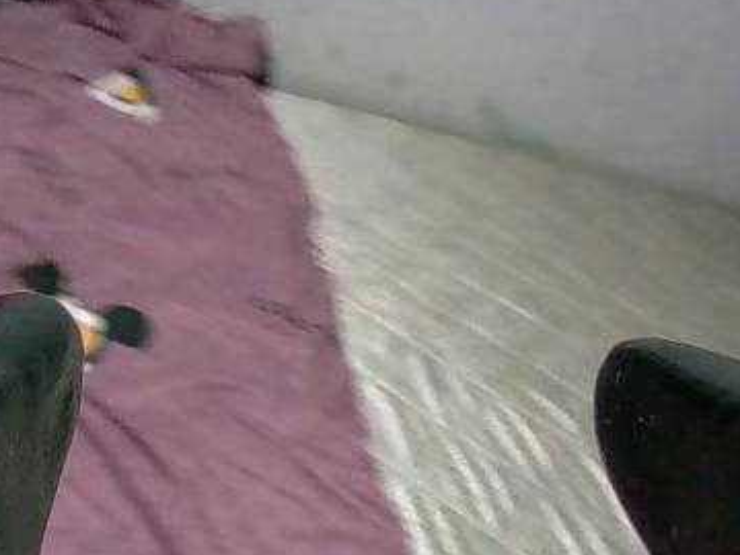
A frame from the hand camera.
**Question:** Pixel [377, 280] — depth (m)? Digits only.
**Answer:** 0.968

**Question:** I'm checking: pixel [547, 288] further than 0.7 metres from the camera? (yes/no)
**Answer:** Yes.

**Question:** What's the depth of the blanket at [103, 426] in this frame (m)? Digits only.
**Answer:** 0.589

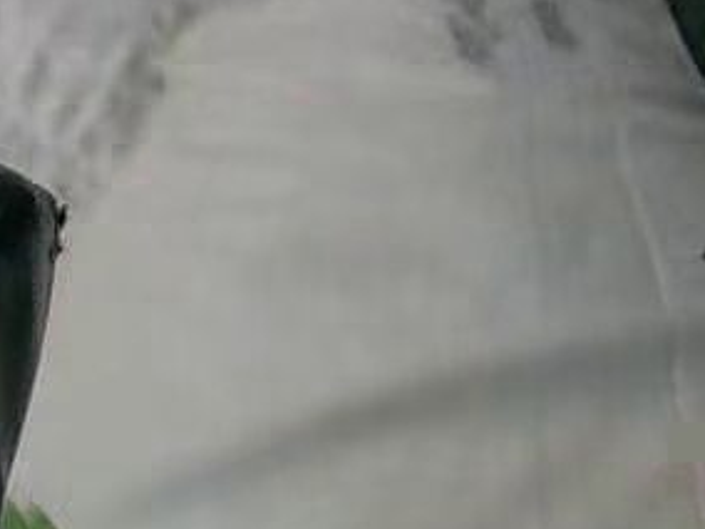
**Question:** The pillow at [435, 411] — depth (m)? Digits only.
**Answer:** 0.253

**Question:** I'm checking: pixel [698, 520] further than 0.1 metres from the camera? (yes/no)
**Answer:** Yes.

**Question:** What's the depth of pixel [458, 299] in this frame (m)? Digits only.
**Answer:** 0.284

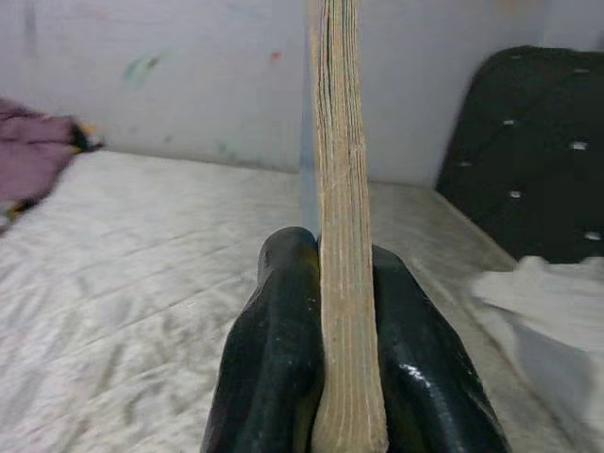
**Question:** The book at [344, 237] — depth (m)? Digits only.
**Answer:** 0.070

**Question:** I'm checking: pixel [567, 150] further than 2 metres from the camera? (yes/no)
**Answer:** No.

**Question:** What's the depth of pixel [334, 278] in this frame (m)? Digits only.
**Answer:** 0.067

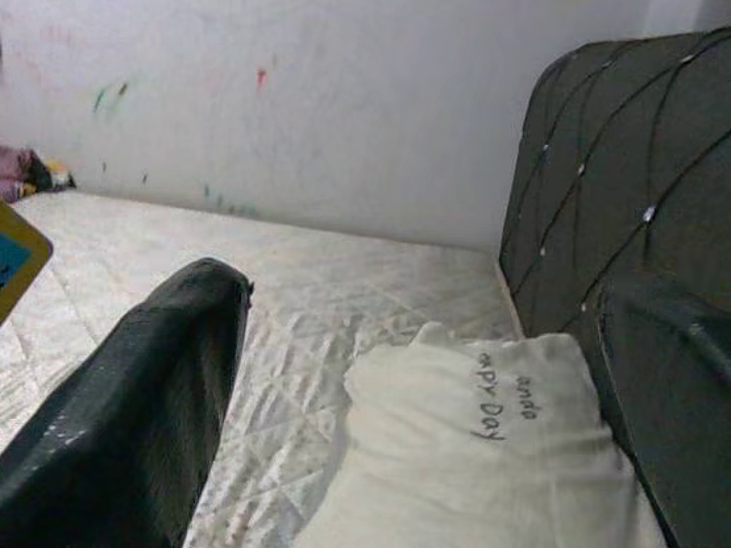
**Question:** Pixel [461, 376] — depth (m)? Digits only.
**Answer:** 0.606

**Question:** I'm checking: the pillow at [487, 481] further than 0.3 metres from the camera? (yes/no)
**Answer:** Yes.

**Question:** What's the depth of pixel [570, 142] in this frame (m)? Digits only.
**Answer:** 0.920

